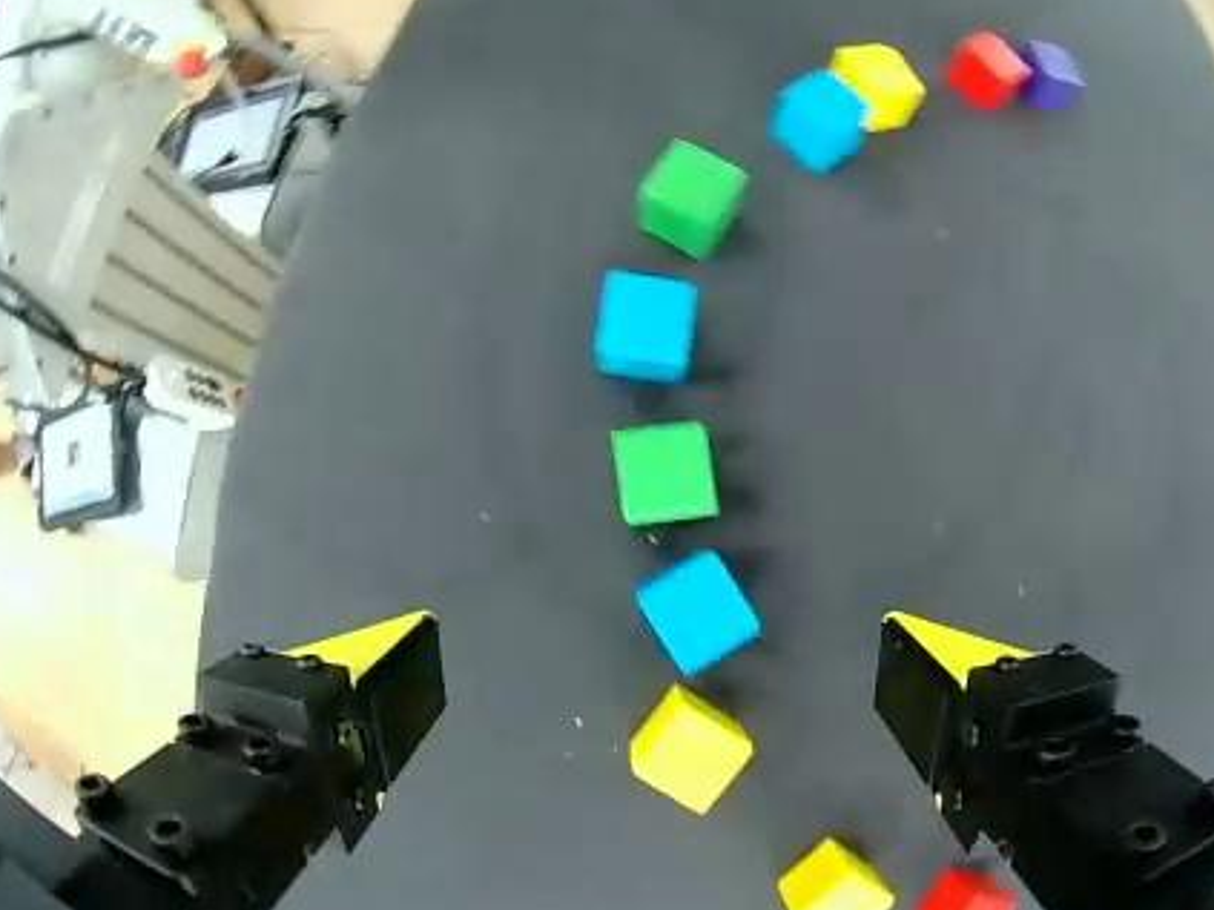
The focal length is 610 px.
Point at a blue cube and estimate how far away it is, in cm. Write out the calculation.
Pixel: (698, 612)
Endpoints: (656, 639), (738, 587)
Apparent span = sqrt((738 - 656)^2 + (639 - 587)^2) = 97 px
True span: about 3.1 cm
Depth = focal length * true span / apparent span = 610 * 3.1 / 97 = 19.5 cm
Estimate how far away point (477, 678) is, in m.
0.20
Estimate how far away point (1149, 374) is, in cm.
25.3
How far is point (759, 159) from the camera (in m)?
0.26
